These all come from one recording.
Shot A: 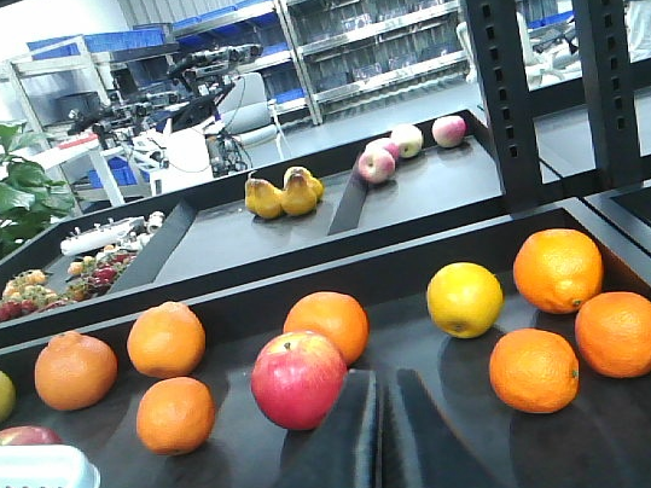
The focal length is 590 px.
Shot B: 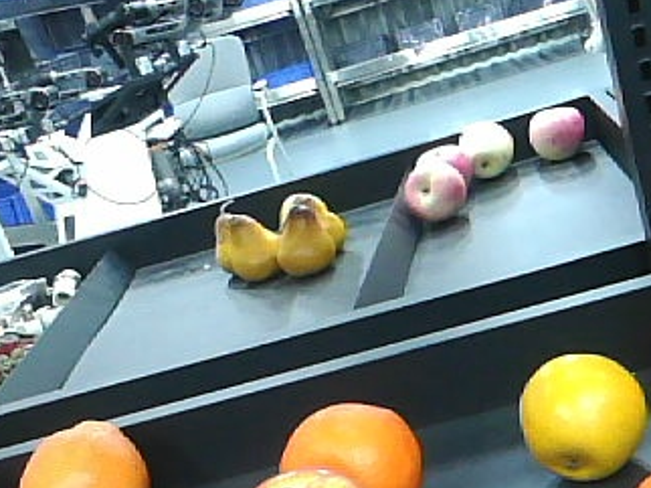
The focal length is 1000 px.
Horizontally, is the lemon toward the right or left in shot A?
Right
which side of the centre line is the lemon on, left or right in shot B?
Right
